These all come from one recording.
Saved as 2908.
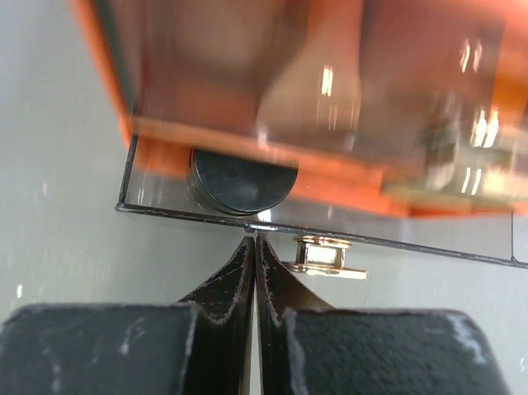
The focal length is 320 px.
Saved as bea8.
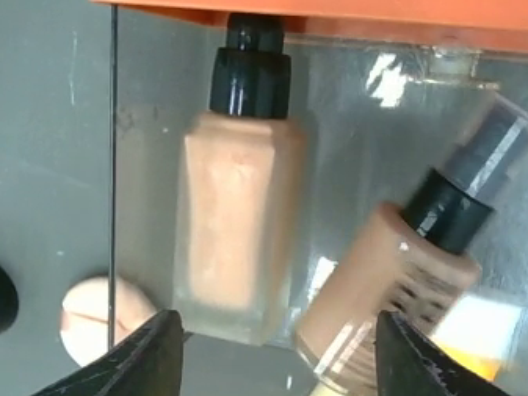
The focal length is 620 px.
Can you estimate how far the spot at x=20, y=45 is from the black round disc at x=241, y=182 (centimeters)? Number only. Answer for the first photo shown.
12.4
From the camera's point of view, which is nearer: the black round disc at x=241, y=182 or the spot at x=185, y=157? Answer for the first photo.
black round disc at x=241, y=182
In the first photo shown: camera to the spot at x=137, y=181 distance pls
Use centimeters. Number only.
15.9
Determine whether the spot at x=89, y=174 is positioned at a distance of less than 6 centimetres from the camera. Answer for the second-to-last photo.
no
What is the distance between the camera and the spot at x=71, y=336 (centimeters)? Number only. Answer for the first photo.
3.2
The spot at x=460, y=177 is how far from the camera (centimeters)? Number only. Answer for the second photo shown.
16.8
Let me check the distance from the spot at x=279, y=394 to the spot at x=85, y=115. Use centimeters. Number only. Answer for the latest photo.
17.5
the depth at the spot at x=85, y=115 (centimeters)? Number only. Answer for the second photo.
31.9
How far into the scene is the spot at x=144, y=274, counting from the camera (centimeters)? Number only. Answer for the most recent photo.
32.5
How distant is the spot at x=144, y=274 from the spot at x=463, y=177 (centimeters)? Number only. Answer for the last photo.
20.2
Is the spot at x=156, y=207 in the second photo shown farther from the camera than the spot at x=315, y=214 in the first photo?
yes
